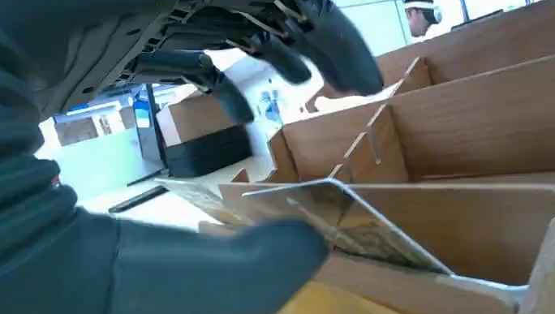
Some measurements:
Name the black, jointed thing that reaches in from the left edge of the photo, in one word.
Hand
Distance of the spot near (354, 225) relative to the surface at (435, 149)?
0.123 m
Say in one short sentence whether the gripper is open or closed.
The gripper is open.
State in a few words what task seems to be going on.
Handling flat items in a wooden organizer
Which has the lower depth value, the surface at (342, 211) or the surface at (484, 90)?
The surface at (342, 211)
